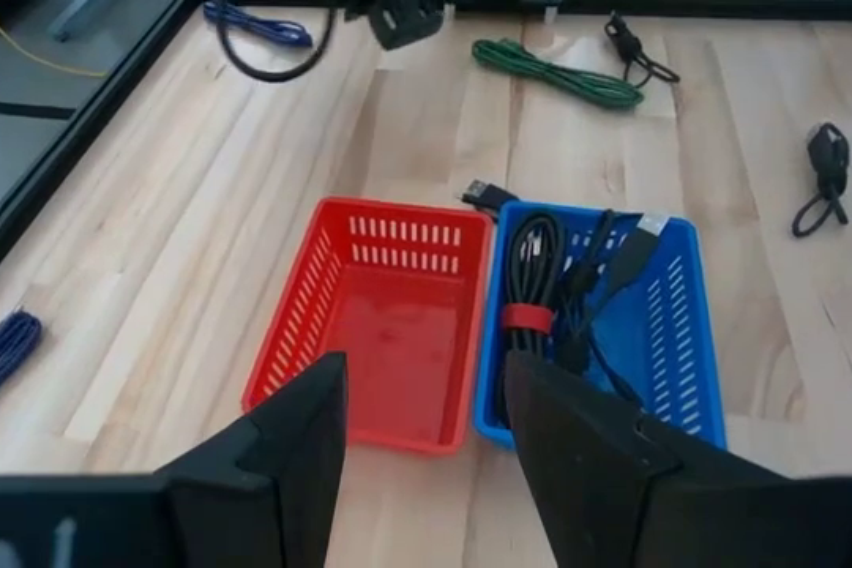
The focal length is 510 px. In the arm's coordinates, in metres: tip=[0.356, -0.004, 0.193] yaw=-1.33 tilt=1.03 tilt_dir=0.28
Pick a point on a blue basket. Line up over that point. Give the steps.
Blue basket: at (679, 338)
Where the gripper would land: (430, 566)
Offset right in the picture ≈ 0.145 m
Offset up in the picture ≈ 0.103 m
Picture right, in the arm's axes = (cos(yaw), sin(yaw)) = (cos(-1.33), sin(-1.33)) = (0.238, -0.971)
Picture up, in the arm's axes = (-sin(yaw), cos(yaw)) = (0.971, 0.238)
Move = offset right × picture right + offset up × picture up = 0.145 × (0.238, -0.971) + 0.103 × (0.971, 0.238) = (0.135, -0.116) m
Goal = tip + move = (0.356, -0.004) + (0.135, -0.116) = (0.491, -0.120) m
Length of the move = √(0.135² + (-0.116)²) = 0.178 m
Lined up before moving (within 0.02 m)? 0.178 ≥ 0.02, so no
